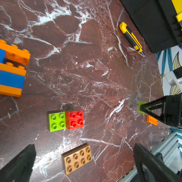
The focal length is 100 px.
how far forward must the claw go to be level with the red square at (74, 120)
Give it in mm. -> 94 mm
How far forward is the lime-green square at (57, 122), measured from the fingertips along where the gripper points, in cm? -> 9.1 cm
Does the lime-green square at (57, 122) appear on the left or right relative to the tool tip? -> Left
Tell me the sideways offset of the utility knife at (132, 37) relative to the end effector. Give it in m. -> Right 0.186 m
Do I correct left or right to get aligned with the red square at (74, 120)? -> Left
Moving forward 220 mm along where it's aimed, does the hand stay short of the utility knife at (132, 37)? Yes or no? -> Yes
